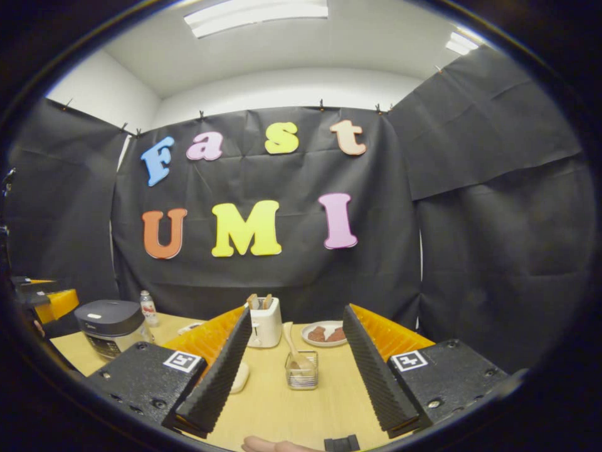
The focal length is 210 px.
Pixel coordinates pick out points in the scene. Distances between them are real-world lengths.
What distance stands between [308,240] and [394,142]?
87.8 cm

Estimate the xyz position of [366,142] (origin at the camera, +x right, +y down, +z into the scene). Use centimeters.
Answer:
(40.5, -57.8, 109.2)

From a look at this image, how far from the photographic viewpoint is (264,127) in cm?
111.4

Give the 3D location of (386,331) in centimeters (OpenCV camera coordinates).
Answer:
(5.4, 7.4, 10.1)

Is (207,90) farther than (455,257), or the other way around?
(207,90)

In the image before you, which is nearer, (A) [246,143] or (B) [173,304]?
(B) [173,304]

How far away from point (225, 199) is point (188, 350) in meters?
1.028

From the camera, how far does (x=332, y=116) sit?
115.0cm

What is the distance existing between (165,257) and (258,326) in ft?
2.266

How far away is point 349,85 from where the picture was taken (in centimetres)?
131.7

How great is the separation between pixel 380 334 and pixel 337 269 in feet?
2.876

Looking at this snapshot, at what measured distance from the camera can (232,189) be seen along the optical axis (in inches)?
40.30

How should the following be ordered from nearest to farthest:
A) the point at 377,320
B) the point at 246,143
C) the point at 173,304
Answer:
the point at 377,320 < the point at 173,304 < the point at 246,143

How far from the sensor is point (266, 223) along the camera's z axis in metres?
1.003

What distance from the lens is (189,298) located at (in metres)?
0.880

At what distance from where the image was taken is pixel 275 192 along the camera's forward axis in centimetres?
104.3

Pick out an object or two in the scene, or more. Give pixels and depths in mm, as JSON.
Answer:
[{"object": "chopstick holder", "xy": [302, 371], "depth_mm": 347}]

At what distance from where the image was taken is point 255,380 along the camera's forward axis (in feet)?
1.238
